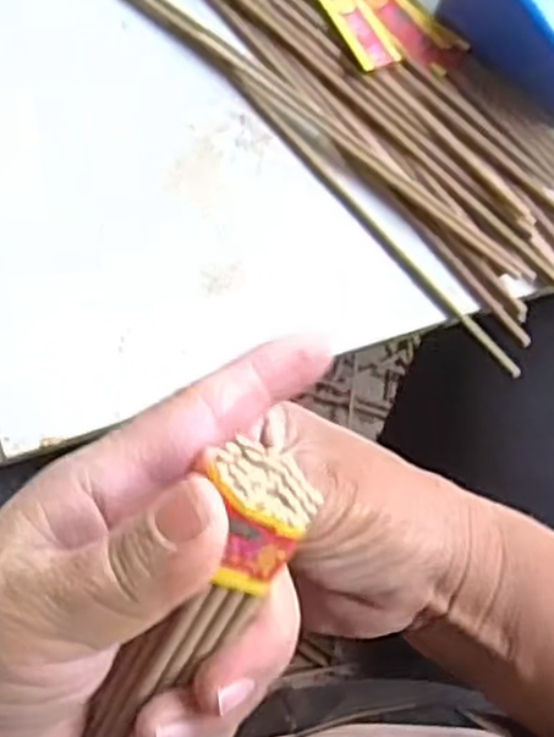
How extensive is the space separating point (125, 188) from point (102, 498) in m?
0.27

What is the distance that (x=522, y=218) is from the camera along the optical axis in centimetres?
43.3

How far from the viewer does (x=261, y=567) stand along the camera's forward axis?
185mm

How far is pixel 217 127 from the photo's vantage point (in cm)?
45.9

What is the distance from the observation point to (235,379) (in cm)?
22.2

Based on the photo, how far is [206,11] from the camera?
1.567 feet

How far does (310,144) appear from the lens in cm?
45.3

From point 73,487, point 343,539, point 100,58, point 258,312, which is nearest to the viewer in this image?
point 73,487

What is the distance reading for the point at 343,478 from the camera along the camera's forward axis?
0.25 m

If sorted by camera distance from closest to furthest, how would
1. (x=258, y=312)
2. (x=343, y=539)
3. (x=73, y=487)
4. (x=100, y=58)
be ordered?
(x=73, y=487), (x=343, y=539), (x=258, y=312), (x=100, y=58)

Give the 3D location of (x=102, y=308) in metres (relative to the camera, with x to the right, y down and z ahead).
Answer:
(-0.084, -0.027, 0.428)

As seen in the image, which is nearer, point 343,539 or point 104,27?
point 343,539

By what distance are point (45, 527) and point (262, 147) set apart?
0.29 metres

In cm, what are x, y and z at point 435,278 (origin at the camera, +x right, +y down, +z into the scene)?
(7.4, -4.0, 43.1)

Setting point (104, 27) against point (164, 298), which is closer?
point (164, 298)

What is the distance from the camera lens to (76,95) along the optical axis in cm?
46.4

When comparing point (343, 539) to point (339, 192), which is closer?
point (343, 539)

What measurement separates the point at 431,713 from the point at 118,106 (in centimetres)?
32.8

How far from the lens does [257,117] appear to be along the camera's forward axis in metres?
0.46

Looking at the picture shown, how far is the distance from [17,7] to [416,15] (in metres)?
0.20

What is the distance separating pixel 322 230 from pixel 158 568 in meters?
0.29

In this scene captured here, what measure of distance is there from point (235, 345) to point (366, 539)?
189 mm

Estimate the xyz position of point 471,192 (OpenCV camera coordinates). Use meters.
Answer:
(0.091, -0.080, 0.439)
